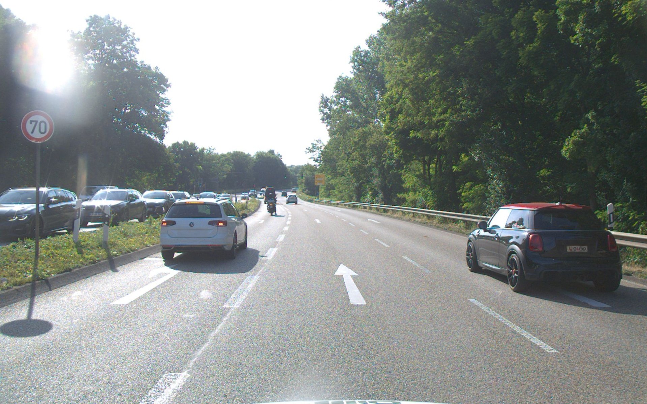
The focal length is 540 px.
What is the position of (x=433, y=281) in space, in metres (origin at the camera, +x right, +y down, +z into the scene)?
(1.94, 1.46, 10.08)

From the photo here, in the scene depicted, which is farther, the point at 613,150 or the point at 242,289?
the point at 613,150

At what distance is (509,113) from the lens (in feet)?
85.6

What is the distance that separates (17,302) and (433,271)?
7.63 metres

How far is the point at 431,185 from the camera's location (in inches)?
1542

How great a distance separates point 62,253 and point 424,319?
7.91 m

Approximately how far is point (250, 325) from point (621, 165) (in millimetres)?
15148

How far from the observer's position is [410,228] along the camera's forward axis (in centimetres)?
2642

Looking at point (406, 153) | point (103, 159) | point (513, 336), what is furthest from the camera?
point (103, 159)

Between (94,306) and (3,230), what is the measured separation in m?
8.20

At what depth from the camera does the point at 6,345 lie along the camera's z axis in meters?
5.67

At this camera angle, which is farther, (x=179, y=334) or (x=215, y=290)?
(x=215, y=290)

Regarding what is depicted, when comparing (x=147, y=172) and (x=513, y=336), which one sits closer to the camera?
(x=513, y=336)

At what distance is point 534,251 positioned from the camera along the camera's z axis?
8370 millimetres

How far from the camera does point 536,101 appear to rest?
24.1 metres

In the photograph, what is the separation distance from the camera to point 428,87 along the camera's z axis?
89.1 feet

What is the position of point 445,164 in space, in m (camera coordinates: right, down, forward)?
(8.28, -2.31, 38.42)

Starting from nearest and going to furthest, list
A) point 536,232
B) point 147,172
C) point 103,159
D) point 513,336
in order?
1. point 513,336
2. point 536,232
3. point 103,159
4. point 147,172

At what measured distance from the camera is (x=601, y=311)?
746 cm

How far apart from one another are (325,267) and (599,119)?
10988 mm

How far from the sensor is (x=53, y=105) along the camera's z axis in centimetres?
4442

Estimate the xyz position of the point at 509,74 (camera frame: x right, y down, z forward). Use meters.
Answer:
(7.50, -4.91, 22.59)

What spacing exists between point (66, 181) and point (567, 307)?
50859 millimetres
